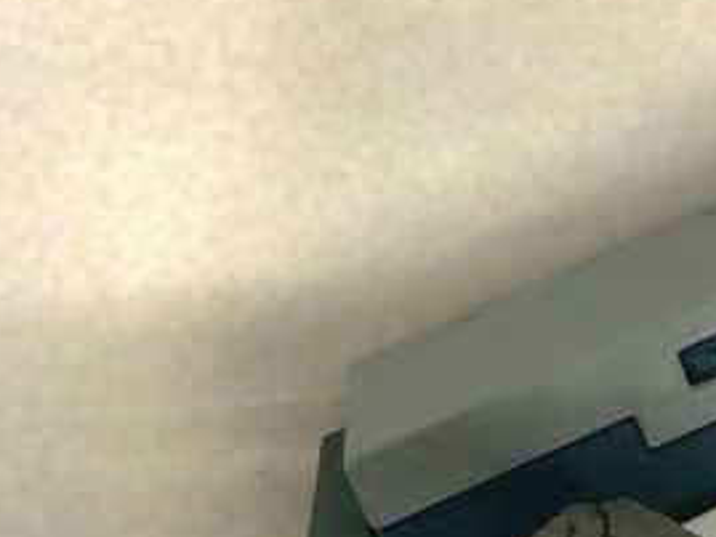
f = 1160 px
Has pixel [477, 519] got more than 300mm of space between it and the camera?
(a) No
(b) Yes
a
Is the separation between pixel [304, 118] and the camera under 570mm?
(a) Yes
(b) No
a
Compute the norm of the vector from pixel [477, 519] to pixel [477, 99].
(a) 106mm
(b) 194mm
a
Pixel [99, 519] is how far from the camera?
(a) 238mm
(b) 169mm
a
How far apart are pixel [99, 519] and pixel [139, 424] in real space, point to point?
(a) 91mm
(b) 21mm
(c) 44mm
b
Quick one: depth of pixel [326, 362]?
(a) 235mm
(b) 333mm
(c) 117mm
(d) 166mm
a
